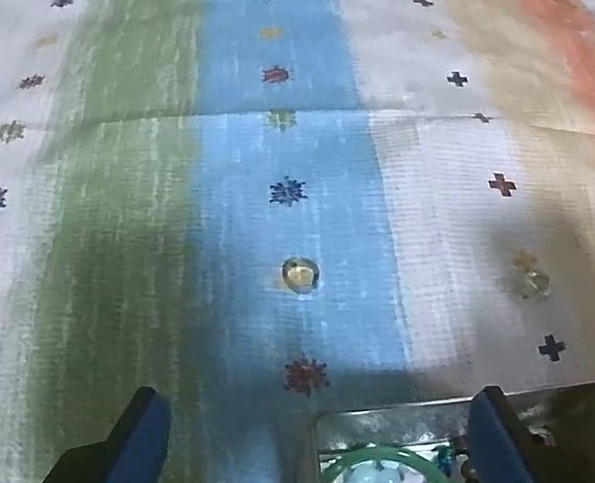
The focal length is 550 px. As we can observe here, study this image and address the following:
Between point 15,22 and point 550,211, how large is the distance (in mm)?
461

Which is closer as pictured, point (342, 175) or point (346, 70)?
point (342, 175)

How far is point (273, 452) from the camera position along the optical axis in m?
0.250

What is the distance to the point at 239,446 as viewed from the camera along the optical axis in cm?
24.9

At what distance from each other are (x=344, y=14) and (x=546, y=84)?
0.604 feet

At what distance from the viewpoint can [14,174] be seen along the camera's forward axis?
0.324 meters

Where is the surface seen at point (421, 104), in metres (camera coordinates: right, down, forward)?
(0.091, -0.101, 0.391)

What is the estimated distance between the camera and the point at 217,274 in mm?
303

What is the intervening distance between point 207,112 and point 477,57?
0.233 m

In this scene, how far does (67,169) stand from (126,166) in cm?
3.9

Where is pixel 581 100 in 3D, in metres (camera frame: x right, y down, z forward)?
(0.243, -0.124, 0.419)

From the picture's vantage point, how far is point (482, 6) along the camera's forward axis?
48.6cm

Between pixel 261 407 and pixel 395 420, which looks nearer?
pixel 395 420

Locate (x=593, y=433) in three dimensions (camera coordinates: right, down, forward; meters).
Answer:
(0.140, 0.090, 0.223)

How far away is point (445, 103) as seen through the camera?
1.290 ft

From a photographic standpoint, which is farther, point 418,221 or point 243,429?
point 418,221

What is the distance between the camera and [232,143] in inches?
14.05

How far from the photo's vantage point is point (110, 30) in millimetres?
416

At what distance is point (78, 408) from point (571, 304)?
285 mm

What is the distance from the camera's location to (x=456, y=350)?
28.8cm

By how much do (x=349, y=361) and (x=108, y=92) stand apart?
25.5 centimetres

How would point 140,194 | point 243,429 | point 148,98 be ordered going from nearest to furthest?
point 243,429 < point 140,194 < point 148,98

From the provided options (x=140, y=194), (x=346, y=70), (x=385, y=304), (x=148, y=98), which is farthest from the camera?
(x=346, y=70)
